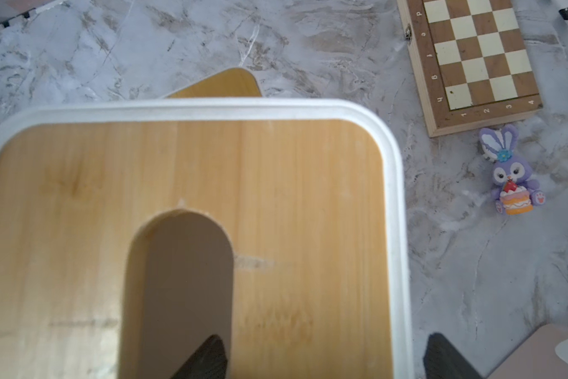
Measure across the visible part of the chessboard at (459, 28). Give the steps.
Physical size: about 12.5 cm
Opposite edges: (409, 41), (515, 15)
Size in pixels = sqrt((515 - 409)^2 + (41 - 15)^2) = 109 px
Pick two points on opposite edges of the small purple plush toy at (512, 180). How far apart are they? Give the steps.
Physical size: about 9.0 cm
Opposite edges: (494, 130), (524, 212)
Size in pixels = sqrt((524 - 494)^2 + (212 - 130)^2) = 87 px
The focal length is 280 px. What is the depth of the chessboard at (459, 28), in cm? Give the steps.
Depth = focal length * physical size / size in pixels = 280 * 12.5 / 109 = 32.1 cm
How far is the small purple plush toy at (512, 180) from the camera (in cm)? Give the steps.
Depth = focal length * physical size / size in pixels = 280 * 9.0 / 87 = 29.0 cm
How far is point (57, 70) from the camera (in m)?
0.359
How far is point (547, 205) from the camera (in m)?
0.321
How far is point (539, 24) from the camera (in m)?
0.357
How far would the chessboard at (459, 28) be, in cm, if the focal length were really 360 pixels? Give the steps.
Depth = focal length * physical size / size in pixels = 360 * 12.5 / 109 = 41.3 cm
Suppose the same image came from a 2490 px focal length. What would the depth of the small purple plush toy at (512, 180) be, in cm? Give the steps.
Depth = focal length * physical size / size in pixels = 2490 * 9.0 / 87 = 257.6 cm
